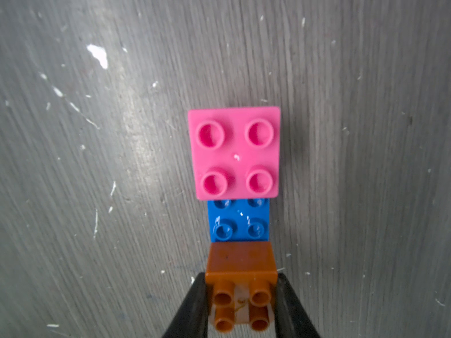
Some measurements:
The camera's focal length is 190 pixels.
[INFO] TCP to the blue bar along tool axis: 1 centimeter.
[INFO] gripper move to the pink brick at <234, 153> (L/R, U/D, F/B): 1 centimeter left, then 6 centimeters up, then 0 centimeters forward.
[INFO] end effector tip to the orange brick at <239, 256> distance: 2 centimeters.
